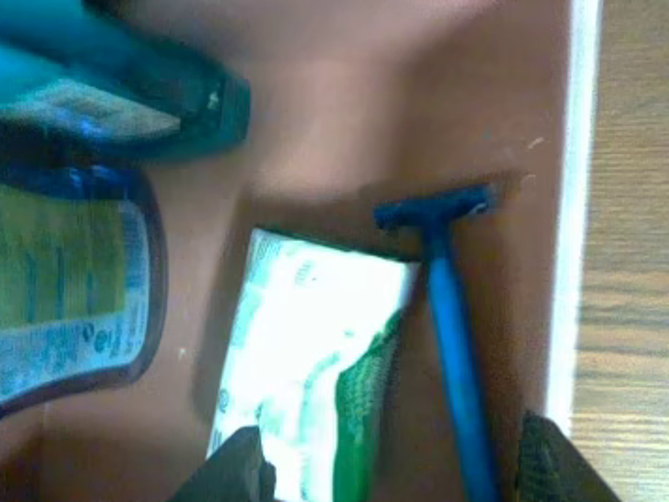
The container at (585, 125) or the spot at pixel (470, 70), farther from camera?
a) the spot at pixel (470, 70)
b) the container at (585, 125)
Answer: a
The spot at pixel (515, 0) or the spot at pixel (521, 220), farther from camera?
a) the spot at pixel (521, 220)
b) the spot at pixel (515, 0)
Answer: a
The spot at pixel (348, 158) or the spot at pixel (2, 185), farther from camera?
a) the spot at pixel (348, 158)
b) the spot at pixel (2, 185)
Answer: a
If I drew a straight line from the spot at pixel (602, 403) to the container at (585, 125), how long would it be?
a) 12 centimetres
b) 7 centimetres
c) 3 centimetres
d) 4 centimetres
Answer: a
What depth does the camera see the spot at pixel (160, 74) at?
a) 28 centimetres
b) 18 centimetres
Answer: b
